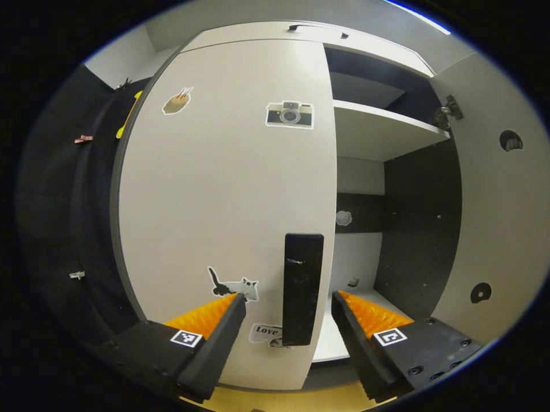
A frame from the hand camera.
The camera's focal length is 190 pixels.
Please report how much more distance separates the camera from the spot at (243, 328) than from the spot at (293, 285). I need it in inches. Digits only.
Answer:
1.4
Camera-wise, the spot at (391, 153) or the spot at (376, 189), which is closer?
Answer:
spot at (391, 153)
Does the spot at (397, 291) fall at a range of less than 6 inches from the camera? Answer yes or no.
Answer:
no
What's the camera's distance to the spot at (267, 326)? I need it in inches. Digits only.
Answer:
6.7
